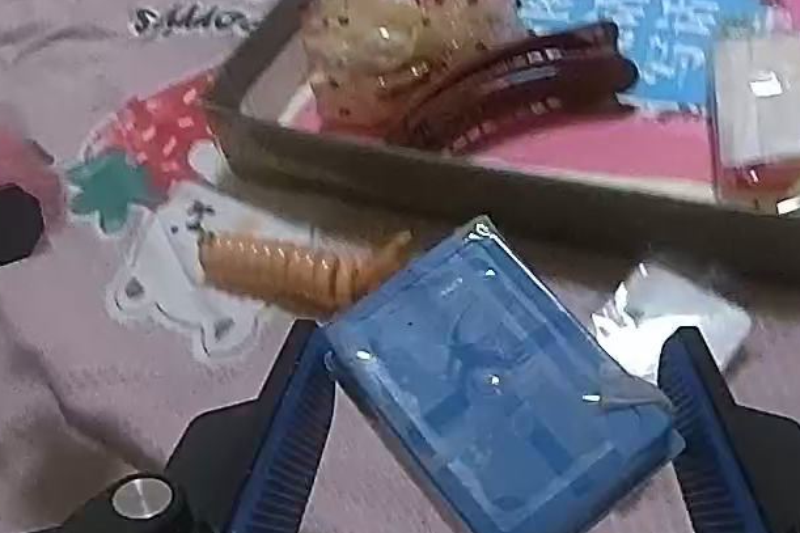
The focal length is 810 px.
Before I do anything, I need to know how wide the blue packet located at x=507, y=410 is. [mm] Maybe 29 mm.
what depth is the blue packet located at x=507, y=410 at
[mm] That's 98 mm.
